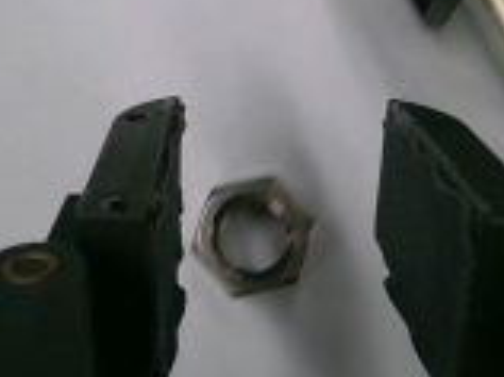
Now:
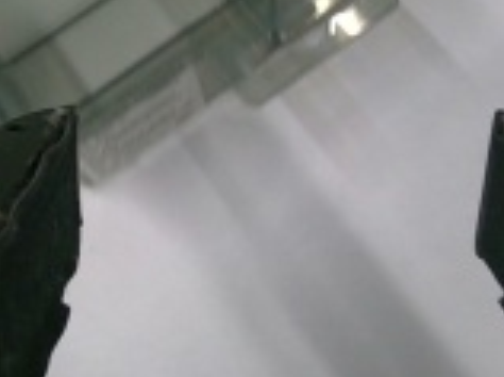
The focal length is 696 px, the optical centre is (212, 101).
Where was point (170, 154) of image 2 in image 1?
out of view
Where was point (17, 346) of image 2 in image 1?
on the gripper
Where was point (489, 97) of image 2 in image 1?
out of view
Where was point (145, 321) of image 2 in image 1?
out of view
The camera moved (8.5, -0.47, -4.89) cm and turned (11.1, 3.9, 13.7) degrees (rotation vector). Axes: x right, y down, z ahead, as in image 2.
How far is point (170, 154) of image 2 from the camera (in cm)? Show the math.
Same point in image 1: out of view, so can't triangulate
Estimated depth ≈ 18.3 cm
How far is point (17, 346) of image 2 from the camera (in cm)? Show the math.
Same point in image 1: it moves with the camera, so can't triangulate
Estimated depth ≈ 7.3 cm
